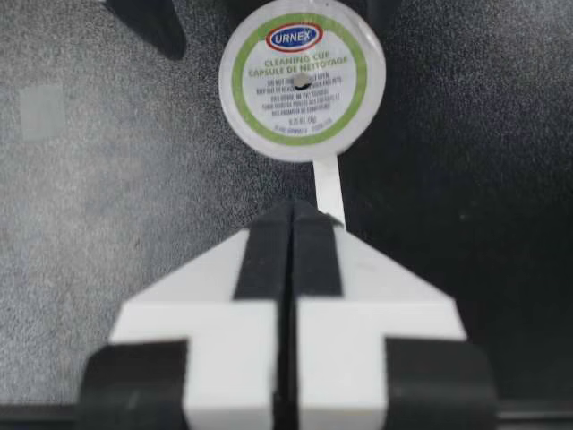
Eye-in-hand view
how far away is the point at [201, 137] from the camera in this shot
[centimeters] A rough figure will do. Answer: 21cm or so.
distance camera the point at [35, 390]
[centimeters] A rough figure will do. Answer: Somewhere near 22cm.
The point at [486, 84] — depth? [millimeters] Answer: It's roughly 204mm from the lens.
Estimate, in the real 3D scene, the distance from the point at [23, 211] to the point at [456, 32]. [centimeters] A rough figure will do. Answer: Estimated: 18cm.
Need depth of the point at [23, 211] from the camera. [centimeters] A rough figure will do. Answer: Around 22cm.
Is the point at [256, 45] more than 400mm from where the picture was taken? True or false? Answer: False.
